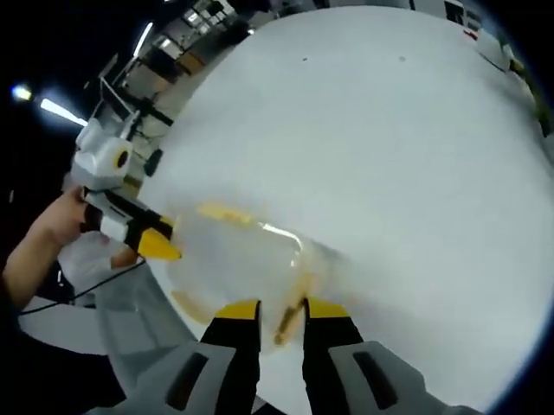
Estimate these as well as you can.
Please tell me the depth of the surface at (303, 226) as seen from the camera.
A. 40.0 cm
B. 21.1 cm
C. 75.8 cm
B. 21.1 cm

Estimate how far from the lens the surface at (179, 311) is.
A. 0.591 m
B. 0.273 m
B. 0.273 m

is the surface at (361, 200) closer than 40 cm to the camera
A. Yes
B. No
A. Yes

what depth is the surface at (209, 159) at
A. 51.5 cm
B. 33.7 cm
B. 33.7 cm

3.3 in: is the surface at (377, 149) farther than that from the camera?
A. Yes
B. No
A. Yes

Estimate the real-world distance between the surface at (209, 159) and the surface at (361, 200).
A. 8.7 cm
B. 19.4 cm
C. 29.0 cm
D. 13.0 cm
C. 29.0 cm

